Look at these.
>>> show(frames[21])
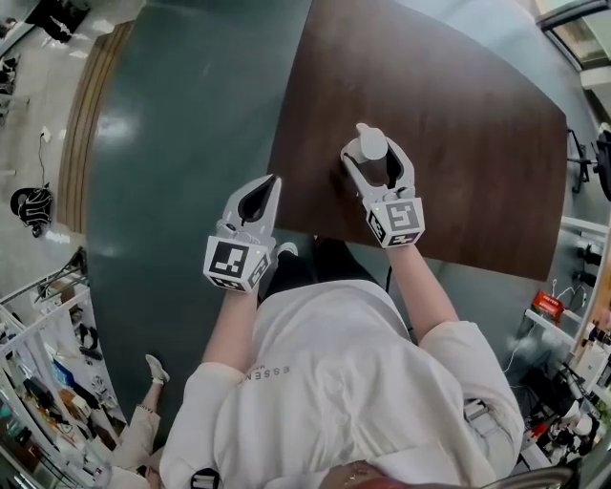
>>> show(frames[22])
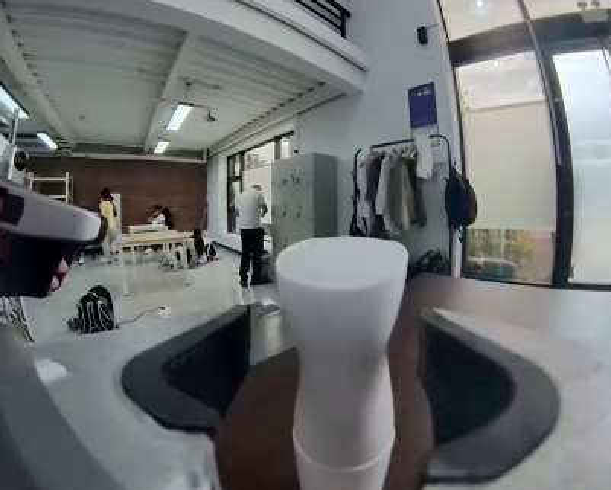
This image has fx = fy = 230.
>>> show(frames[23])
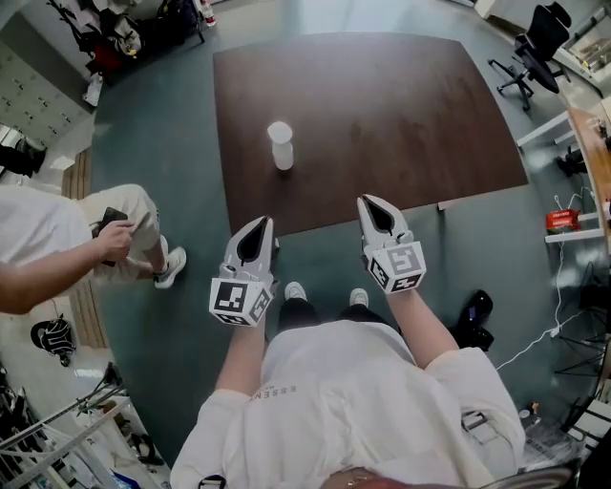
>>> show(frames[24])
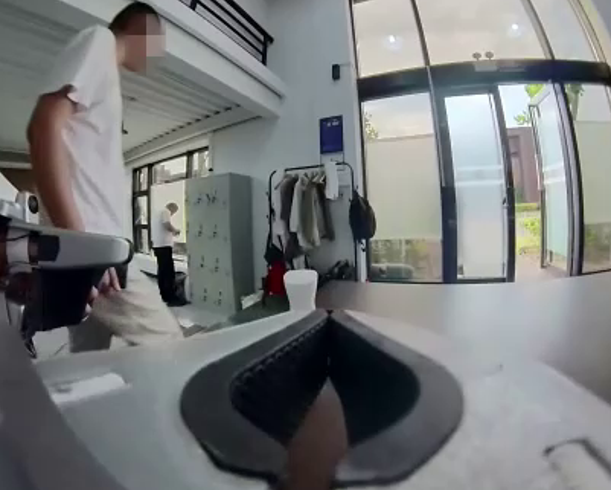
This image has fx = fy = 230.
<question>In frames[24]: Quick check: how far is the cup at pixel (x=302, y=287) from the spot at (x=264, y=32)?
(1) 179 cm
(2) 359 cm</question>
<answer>2</answer>
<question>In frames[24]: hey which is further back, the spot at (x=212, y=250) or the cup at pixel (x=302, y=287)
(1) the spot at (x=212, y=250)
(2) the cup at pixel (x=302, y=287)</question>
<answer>1</answer>
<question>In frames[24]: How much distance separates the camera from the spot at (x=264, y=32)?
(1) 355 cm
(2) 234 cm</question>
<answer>2</answer>
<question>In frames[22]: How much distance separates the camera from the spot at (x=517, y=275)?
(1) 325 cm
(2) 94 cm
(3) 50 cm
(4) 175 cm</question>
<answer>4</answer>
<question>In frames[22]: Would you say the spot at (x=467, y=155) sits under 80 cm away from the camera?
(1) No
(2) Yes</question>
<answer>1</answer>
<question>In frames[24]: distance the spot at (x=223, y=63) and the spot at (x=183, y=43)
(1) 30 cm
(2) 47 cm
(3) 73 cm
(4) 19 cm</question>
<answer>2</answer>
